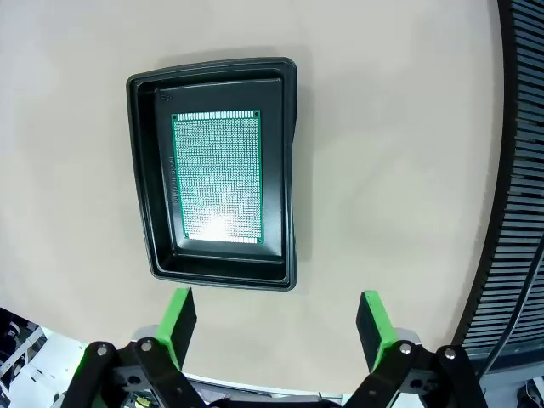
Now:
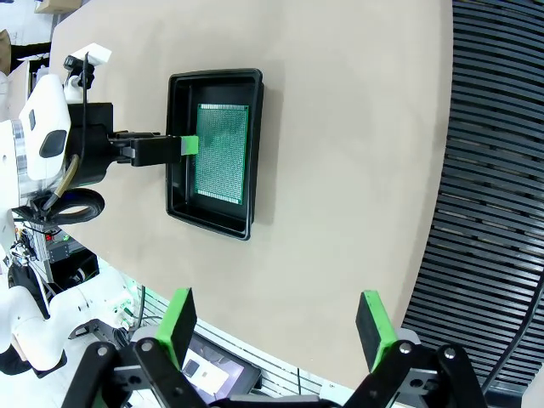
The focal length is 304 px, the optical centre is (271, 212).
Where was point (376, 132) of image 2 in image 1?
[435, 132]
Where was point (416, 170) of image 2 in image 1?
[475, 170]
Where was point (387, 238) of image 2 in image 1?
[448, 244]
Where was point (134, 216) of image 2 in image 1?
[90, 279]
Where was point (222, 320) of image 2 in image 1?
[246, 374]
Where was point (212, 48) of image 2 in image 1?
[185, 32]
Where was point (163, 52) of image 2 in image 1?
[100, 46]
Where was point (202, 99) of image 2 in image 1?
[178, 108]
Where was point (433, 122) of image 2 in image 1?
[489, 119]
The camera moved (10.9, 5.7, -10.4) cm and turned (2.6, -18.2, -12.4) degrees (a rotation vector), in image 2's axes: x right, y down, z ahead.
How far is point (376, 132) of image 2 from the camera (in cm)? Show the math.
Match in image 1: (435, 132)
Lens distortion: too large to triangulate
Depth ≈ 27.2 cm
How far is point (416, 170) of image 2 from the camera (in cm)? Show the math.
Match in image 1: (475, 170)
Lens distortion: too large to triangulate
Depth ≈ 26.1 cm
